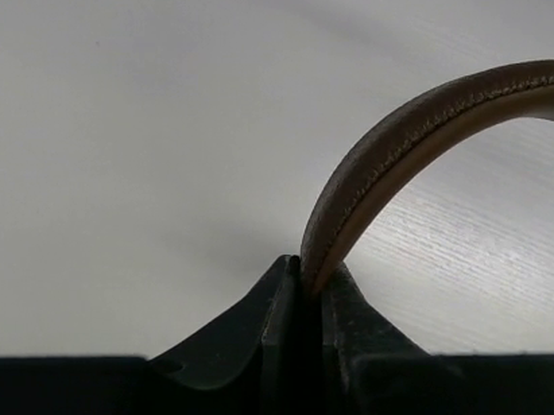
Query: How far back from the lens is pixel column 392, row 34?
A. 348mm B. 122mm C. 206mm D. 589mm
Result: A. 348mm
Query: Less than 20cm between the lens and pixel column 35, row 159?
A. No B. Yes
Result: A. No
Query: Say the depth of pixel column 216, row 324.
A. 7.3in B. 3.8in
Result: B. 3.8in
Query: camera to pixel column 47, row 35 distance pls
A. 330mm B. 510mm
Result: A. 330mm
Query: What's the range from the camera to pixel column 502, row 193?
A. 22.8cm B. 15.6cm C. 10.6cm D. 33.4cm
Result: D. 33.4cm
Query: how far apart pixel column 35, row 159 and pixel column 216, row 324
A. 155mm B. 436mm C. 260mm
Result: C. 260mm
